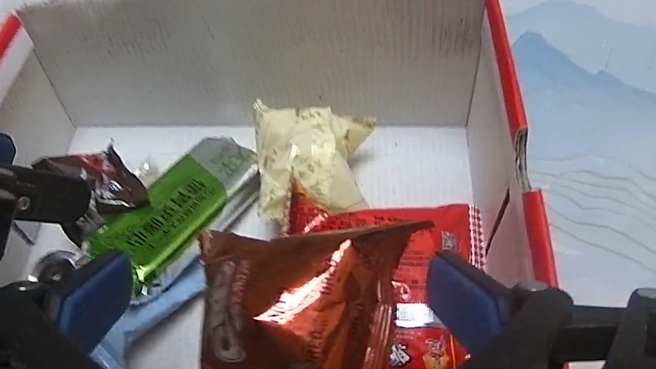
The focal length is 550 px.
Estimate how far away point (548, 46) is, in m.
0.37
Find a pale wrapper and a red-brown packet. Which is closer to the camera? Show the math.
Pale wrapper: pixel (303, 145), depth ≈ 27.4 cm
Red-brown packet: pixel (291, 307), depth ≈ 16.2 cm
Depths: 16.2 < 27.4
Closer: red-brown packet
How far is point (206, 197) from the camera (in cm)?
29.1
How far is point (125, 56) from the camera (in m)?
0.32
